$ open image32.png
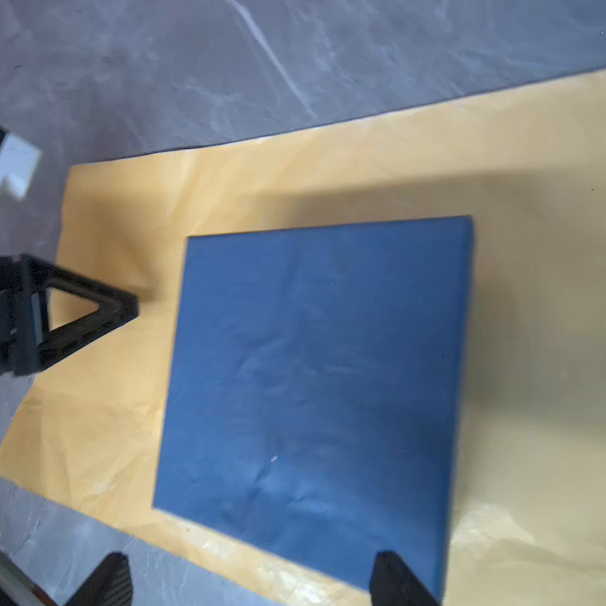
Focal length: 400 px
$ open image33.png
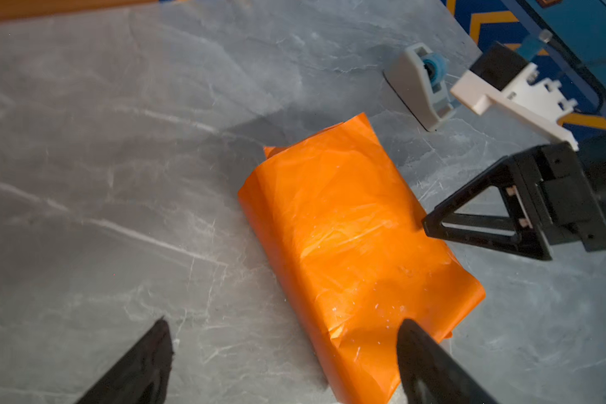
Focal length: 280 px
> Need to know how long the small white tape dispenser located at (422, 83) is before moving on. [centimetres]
11.1
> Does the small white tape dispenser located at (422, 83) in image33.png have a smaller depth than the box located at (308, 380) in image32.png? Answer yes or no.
No
